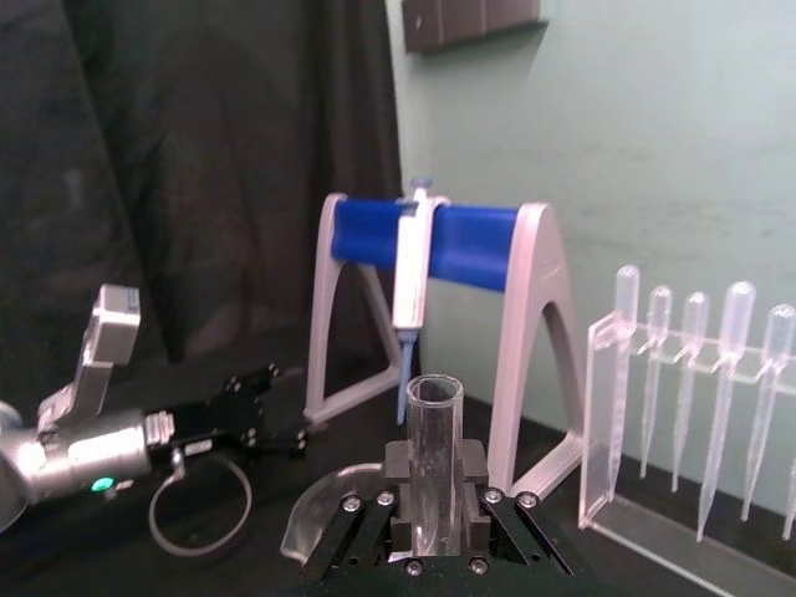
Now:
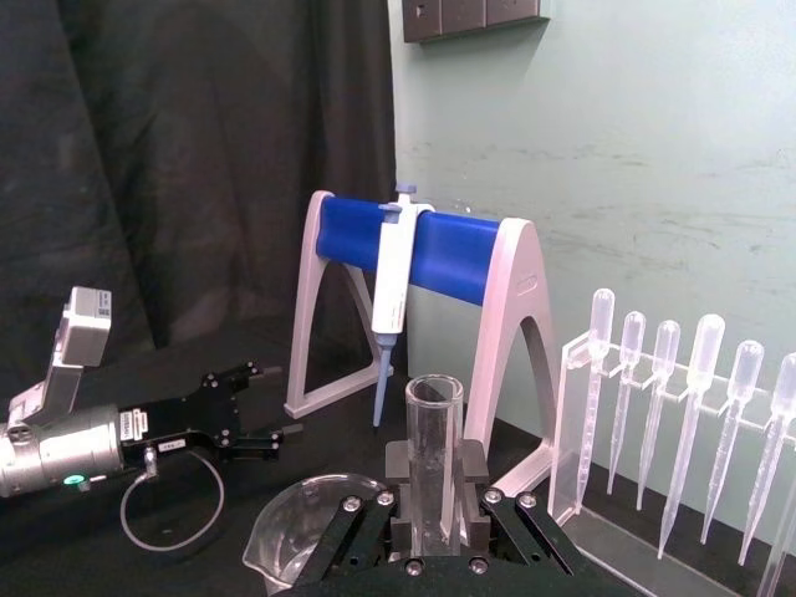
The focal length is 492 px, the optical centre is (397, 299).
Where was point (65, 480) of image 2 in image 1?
[93, 485]
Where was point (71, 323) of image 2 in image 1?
[102, 320]
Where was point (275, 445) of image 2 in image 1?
[301, 444]
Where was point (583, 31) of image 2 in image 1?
[583, 32]
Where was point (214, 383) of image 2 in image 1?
[237, 386]
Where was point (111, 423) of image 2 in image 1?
[138, 426]
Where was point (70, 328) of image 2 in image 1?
[100, 325]
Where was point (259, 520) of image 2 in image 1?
[295, 510]
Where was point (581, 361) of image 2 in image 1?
[608, 341]
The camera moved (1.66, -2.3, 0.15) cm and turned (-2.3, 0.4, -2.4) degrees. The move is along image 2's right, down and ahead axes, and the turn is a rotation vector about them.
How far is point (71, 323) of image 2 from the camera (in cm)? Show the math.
In image 1: (102, 320)
Lens distortion: small
Without the rotation = (102, 320) rotated by (2.3, -0.4, 2.4) degrees = (97, 288)
Shift in y = 288 − 323 = -35 px
Pixels from centre = 288 − 299 = -11 px
Depth = (focal length × move down − pixels from centre × move ahead) / shift = (492 × (-2.3) − (-11) × 0.15) / (-35) = (-1131.6 − (-1.65)) / (-35) = -1129.95 / (-35) = 32.3 cm
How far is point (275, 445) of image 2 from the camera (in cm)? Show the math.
In image 1: (301, 444)
Lens distortion: small
Without the rotation = (301, 444) rotated by (2.3, -0.4, 2.4) degrees = (293, 419)
Shift in y = 419 − 445 = -26 px
Pixels from centre = 419 − 299 = 120 px
Depth = (focal length × move down − pixels from centre × move ahead) / shift = (492 × (-2.3) − 120 × 0.15) / (-26) = (-1131.6 − 18) / (-26) = -1149.6 / (-26) = 44.2 cm
